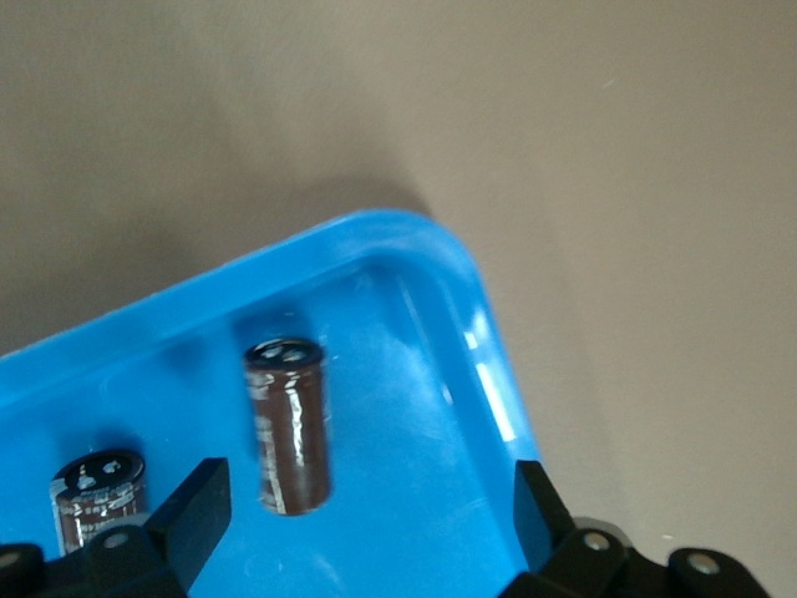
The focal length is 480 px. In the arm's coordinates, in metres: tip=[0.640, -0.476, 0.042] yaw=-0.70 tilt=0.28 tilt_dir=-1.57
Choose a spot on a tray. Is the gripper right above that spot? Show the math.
Tray: at (430, 430)
Spot straight below the gripper: (359, 421)
Error right in the image ≈ 0.031 m
Error up in the image ≈ -0.009 m
Image right, in the arm's axes = (cos(yaw), sin(yaw)) = (cos(-0.70), sin(-0.70)) = (0.765, -0.644)
Image up, in the arm's axes = (-sin(yaw), cos(yaw)) = (0.644, 0.765)
Move = error right × image right + error up × image up = 0.031 × (0.765, -0.644) + (-0.009) × (0.644, 0.765) = (0.018, -0.027) m
Target = tip + move = (0.640, -0.476) + (0.018, -0.027) = (0.658, -0.503) m
Distance to move = √(0.018² + (-0.027)²) = 0.032 m
Lined up (within 0.02 m)? 0.032 ≥ 0.02, so no
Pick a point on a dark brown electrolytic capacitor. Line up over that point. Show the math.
Dark brown electrolytic capacitor: at (283, 368)
Spot straight below the gripper: (359, 421)
Error right in the image ≈ -0.027 m
Error up in the image ≈ 0.037 m
Image right, in the arm's axes = (cos(yaw), sin(yaw)) = (cos(-0.70), sin(-0.70)) = (0.765, -0.644)
Image up, in the arm's axes = (-sin(yaw), cos(yaw)) = (0.644, 0.765)
Move = error right × image right + error up × image up = -0.027 × (0.765, -0.644) + 0.037 × (0.644, 0.765) = (0.003, 0.046) m
Target = tip + move = (0.640, -0.476) + (0.003, 0.046) = (0.643, -0.430) m
Distance to move = √(0.003² + 0.046²) = 0.046 m
Already lined up (within 0.02 m)? 0.046 ≥ 0.02, so no
